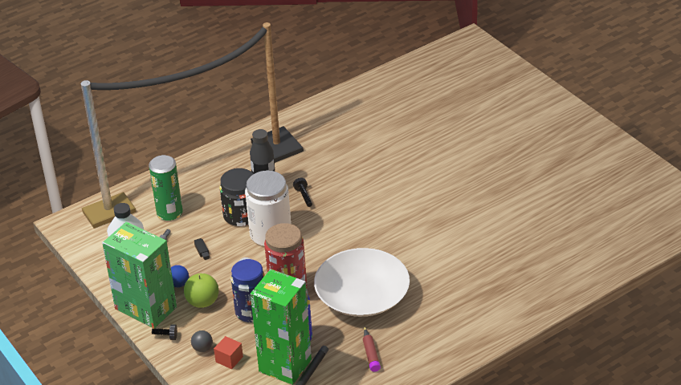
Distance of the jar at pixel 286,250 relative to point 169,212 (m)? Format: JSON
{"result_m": 0.36}
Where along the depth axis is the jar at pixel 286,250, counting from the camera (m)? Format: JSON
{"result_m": 2.80}
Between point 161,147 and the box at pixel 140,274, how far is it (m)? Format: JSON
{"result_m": 1.56}
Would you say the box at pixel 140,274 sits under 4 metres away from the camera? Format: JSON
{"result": true}
